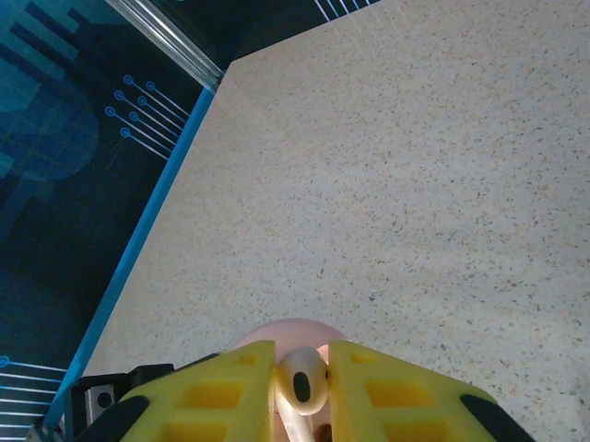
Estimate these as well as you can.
what's the gap in depth from pixel (390, 99) to pixel (236, 232)
A) 3.0 centimetres
B) 4.5 centimetres
C) 6.7 centimetres
C

How far back is pixel (57, 179) relative to pixel (432, 244), as seen by the camera?
A) 62.4 centimetres
B) 20.7 centimetres
C) 29.9 centimetres
D) 43.2 centimetres
C

In this picture, how far from the camera is pixel (257, 226)?
A) 30.5 centimetres
B) 20.3 centimetres
C) 68.7 centimetres
D) 45.8 centimetres
D

quick check: pixel (456, 240) or pixel (503, 63) closer to cam?
A) pixel (456, 240)
B) pixel (503, 63)
A

Estimate how far pixel (236, 232) lies from pixel (503, 63) in the physical scene.
A) 35.0 centimetres
B) 87.4 centimetres
C) 22.1 centimetres
D) 55.3 centimetres
A

